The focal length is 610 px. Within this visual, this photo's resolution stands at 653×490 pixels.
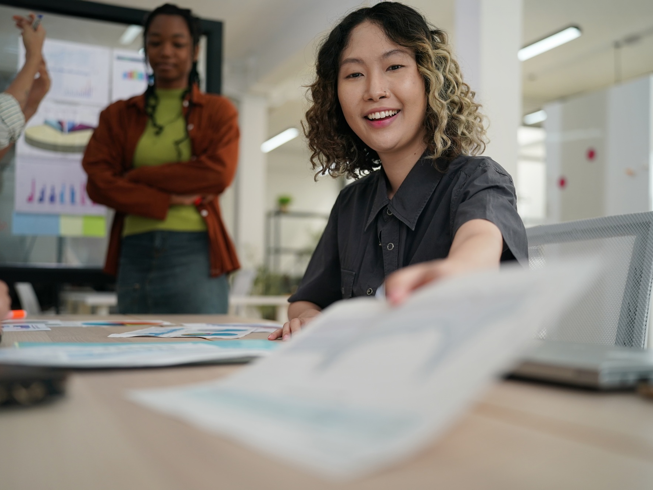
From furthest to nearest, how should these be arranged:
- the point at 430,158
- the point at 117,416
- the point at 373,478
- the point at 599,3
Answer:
the point at 599,3, the point at 430,158, the point at 117,416, the point at 373,478

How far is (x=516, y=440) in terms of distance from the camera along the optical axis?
13.7 inches

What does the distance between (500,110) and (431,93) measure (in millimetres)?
2140

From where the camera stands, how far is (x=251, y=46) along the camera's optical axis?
6794 mm

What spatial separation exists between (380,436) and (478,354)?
7 cm

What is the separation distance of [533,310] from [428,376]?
0.21 feet

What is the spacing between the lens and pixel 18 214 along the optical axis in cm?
259

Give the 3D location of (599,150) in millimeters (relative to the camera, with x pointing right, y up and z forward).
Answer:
(2193, 758, 4864)

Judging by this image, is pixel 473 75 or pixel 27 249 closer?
pixel 27 249

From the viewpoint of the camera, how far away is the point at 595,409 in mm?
429

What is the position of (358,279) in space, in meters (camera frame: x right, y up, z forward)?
(0.06, -0.07, 1.21)

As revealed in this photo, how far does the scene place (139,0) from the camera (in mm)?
5710

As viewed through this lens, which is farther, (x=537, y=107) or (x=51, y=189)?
(x=537, y=107)

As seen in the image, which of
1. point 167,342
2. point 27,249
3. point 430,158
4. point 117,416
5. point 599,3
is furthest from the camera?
point 599,3

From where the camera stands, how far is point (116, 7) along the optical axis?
2729mm

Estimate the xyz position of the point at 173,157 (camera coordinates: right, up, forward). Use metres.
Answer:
(-0.51, 0.29, 2.03)

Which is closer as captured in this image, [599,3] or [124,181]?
[124,181]

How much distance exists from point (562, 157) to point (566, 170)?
0.14 metres

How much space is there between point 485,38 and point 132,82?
5.98ft

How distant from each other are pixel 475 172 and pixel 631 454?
82 cm

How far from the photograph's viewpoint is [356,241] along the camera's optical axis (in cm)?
126

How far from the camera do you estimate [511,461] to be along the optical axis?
1.01 feet

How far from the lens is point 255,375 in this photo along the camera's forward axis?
430 mm
